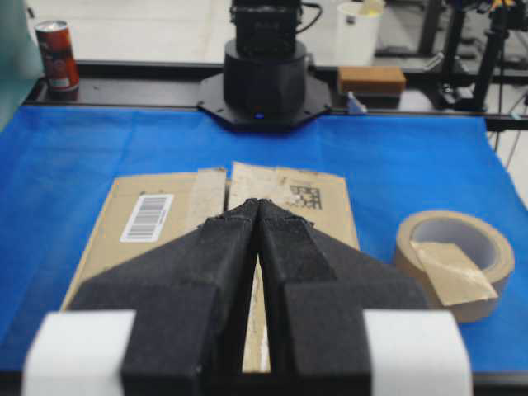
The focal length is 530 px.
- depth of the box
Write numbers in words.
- four hundred seven millimetres
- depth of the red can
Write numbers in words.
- eight hundred ninety-three millimetres
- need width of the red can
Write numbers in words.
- forty-nine millimetres
